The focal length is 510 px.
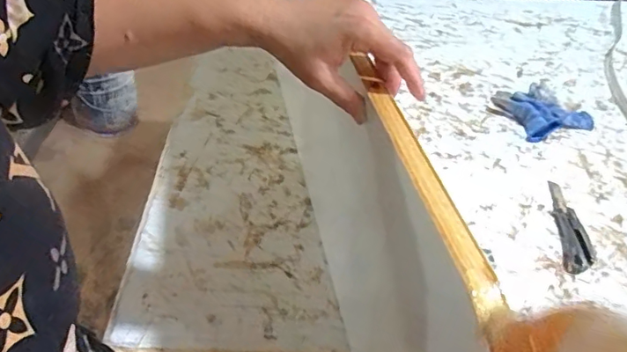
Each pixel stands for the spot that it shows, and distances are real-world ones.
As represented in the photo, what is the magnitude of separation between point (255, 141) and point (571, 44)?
0.841 meters

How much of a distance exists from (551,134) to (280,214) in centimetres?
51.8

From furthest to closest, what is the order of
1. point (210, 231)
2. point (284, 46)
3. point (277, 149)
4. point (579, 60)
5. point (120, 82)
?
point (120, 82), point (579, 60), point (277, 149), point (210, 231), point (284, 46)

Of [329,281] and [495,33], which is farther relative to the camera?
[495,33]

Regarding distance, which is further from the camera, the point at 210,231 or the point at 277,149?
the point at 277,149

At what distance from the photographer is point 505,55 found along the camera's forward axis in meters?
1.181

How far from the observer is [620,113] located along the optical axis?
1.010m

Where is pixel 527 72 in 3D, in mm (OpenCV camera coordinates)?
(463, -224, 1114)

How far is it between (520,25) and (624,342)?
1.297 meters

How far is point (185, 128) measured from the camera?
0.893 metres

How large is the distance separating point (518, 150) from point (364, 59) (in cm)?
57.0

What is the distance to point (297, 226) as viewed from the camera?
28.87 inches

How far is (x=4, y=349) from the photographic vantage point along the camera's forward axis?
247mm

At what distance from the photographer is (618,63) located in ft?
3.889

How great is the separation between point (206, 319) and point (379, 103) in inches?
14.36

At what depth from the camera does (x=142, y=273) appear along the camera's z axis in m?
0.649

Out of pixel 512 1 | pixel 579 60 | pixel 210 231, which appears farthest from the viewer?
pixel 512 1

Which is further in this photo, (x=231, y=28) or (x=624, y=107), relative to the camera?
(x=624, y=107)

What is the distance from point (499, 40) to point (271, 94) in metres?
0.616

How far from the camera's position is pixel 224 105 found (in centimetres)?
95.8

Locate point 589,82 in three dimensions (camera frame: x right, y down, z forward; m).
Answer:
(0.579, -0.198, 1.089)

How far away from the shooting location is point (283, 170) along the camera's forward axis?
82.4 cm

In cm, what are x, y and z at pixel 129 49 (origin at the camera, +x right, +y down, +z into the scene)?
(-15.1, -10.4, 40.7)
